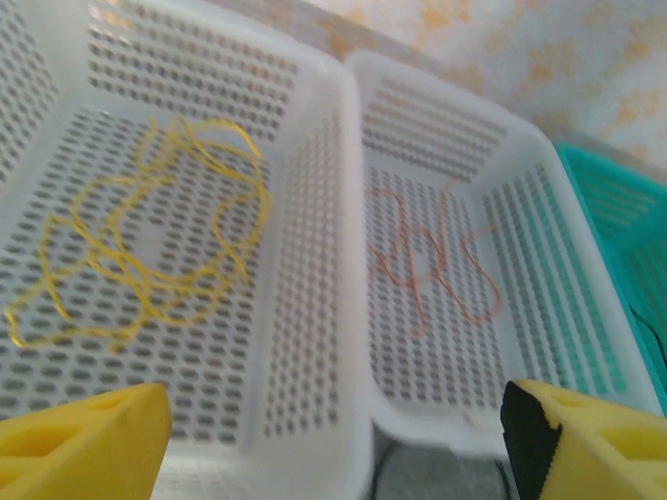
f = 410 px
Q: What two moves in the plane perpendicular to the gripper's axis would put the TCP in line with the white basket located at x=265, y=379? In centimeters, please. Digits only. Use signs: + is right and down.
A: -4.7, 13.2
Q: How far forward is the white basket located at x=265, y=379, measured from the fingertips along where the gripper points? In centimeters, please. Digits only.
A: 14.7
